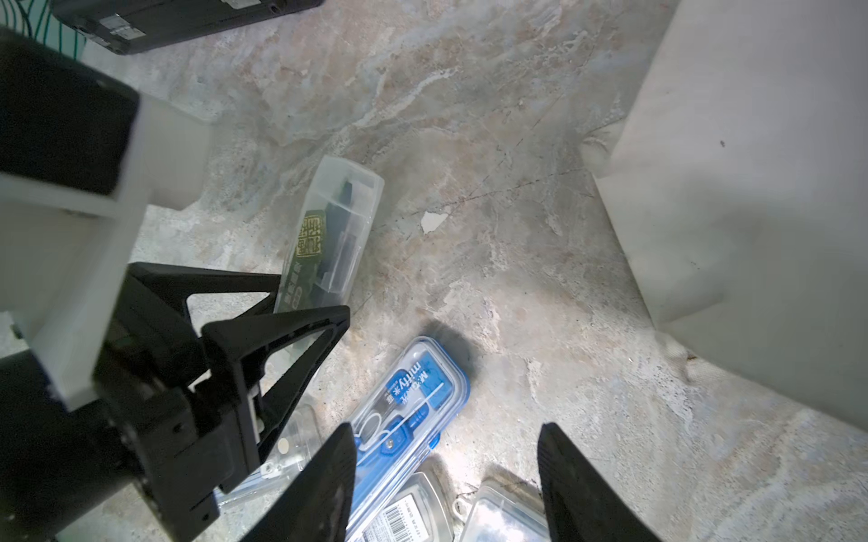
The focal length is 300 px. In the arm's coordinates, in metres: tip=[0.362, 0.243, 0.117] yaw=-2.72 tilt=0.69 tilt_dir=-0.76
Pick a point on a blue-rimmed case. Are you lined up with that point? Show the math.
Blue-rimmed case: pixel (402, 416)
Spot straight below the gripper: (491, 379)
Offset right in the image ≈ -0.055 m
Offset up in the image ≈ -0.022 m
Image right, in the arm's axes = (cos(yaw), sin(yaw)) = (cos(-2.72), sin(-2.72)) = (-0.912, -0.409)
Image up, in the arm's axes = (-sin(yaw), cos(yaw)) = (0.409, -0.912)
Move = offset right × image right + offset up × image up = -0.055 × (-0.912, -0.409) + (-0.022) × (0.409, -0.912) = (0.041, 0.043) m
Target = tip + move = (0.362, 0.243) + (0.041, 0.043) = (0.403, 0.286) m
Length of the move = √(0.041² + 0.043²) = 0.059 m
Lined up (within 0.02 m)? 0.059 ≥ 0.02, so no
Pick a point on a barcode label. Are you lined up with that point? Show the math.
Barcode label: pixel (402, 522)
Spot straight below the gripper: (491, 379)
Offset right in the image ≈ -0.060 m
Offset up in the image ≈ -0.087 m
Image right, in the arm's axes = (cos(yaw), sin(yaw)) = (cos(-2.72), sin(-2.72)) = (-0.912, -0.409)
Image up, in the arm's axes = (-sin(yaw), cos(yaw)) = (0.409, -0.912)
Move = offset right × image right + offset up × image up = -0.060 × (-0.912, -0.409) + (-0.087) × (0.409, -0.912) = (0.019, 0.104) m
Target = tip + move = (0.362, 0.243) + (0.019, 0.104) = (0.381, 0.347) m
Length of the move = √(0.019² + 0.104²) = 0.106 m
Lined up (within 0.02 m)? 0.106 ≥ 0.02, so no
